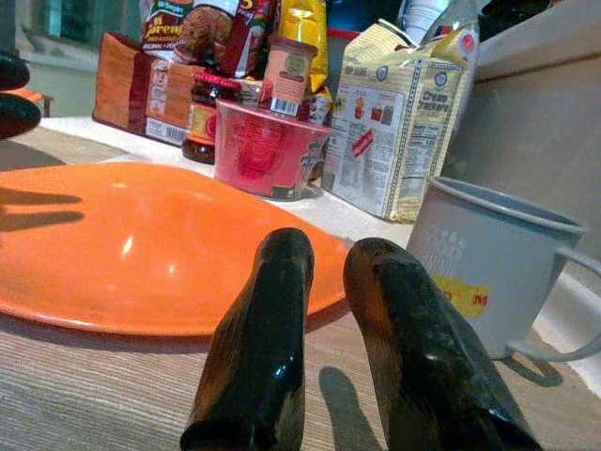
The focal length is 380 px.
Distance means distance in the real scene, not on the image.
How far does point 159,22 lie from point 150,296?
1.527 ft

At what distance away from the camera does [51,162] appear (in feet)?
1.082

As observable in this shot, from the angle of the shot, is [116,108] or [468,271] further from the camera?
[116,108]

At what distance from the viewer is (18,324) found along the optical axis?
0.460 feet

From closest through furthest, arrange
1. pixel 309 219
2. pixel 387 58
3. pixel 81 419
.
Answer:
pixel 81 419 → pixel 309 219 → pixel 387 58

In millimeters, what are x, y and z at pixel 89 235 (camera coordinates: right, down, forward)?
(-118, 8, 212)

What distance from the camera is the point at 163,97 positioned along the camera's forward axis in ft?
1.736

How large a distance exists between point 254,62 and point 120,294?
1.460ft

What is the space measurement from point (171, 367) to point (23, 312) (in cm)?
5.3

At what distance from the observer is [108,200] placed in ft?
0.862

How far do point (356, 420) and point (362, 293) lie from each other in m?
0.078

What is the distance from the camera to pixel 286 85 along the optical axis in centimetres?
42.2

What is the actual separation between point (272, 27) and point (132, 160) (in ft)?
0.894

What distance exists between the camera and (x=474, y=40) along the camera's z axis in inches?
18.82

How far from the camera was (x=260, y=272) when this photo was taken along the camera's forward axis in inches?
3.13

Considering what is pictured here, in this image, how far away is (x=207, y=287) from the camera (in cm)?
19.3

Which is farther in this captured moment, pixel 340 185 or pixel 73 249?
pixel 340 185

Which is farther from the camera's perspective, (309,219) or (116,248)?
(309,219)

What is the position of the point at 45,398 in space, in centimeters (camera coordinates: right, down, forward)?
(-8.2, 5.7, 12.1)

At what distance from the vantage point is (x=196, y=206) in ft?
1.003

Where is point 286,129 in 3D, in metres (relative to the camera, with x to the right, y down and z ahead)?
(-0.014, -0.090, 0.377)

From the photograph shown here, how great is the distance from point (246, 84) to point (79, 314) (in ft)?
1.421

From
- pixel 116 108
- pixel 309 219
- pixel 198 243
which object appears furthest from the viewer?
pixel 116 108
